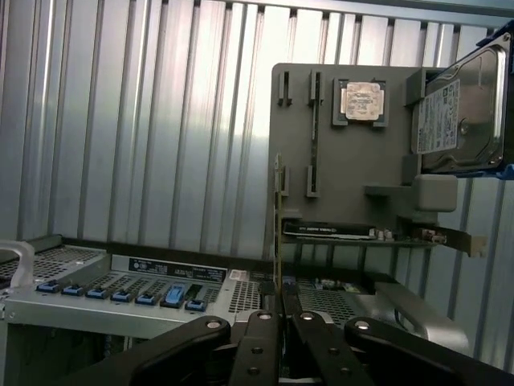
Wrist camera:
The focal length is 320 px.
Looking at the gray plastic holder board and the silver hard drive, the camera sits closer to the silver hard drive.
